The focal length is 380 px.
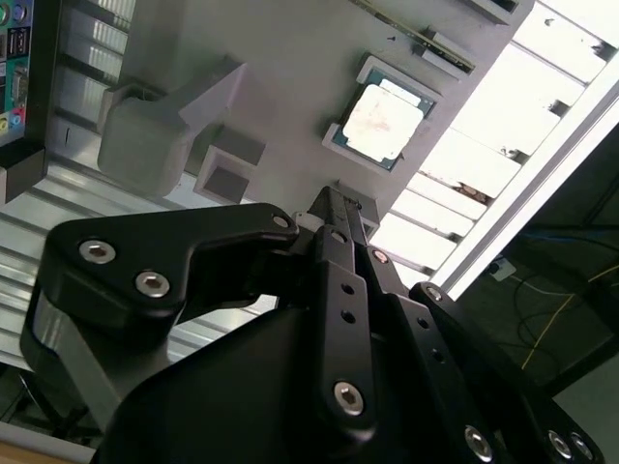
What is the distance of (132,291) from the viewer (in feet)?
0.226

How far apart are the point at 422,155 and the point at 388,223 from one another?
65 millimetres

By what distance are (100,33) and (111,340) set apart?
25.8 centimetres

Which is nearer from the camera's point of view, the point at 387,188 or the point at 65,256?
the point at 65,256

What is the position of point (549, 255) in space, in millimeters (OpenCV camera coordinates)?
(802, 88, 1259)

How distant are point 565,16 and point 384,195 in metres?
0.159

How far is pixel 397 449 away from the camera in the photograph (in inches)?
2.62

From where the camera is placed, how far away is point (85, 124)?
28.6cm

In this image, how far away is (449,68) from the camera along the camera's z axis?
0.739 ft

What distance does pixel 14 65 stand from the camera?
0.773 feet

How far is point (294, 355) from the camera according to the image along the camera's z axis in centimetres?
7.8

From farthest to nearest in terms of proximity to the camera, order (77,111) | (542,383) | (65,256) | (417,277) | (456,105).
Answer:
1. (542,383)
2. (417,277)
3. (77,111)
4. (456,105)
5. (65,256)

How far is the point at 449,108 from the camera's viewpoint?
0.852ft

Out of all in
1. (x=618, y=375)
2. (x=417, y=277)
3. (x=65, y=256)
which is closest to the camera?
(x=65, y=256)

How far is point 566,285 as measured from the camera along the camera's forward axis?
1.325m

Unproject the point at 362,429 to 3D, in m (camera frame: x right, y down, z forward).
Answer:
(0.009, 0.032, 0.060)

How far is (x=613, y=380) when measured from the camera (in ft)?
4.789

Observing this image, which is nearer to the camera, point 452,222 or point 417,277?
point 452,222

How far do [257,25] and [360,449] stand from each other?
9.69 inches

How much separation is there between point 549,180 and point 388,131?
13.7cm

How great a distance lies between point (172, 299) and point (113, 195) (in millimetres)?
284

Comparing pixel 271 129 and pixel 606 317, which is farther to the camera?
pixel 606 317

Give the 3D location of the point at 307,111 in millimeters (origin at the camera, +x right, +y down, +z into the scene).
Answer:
(-1, -82, 267)
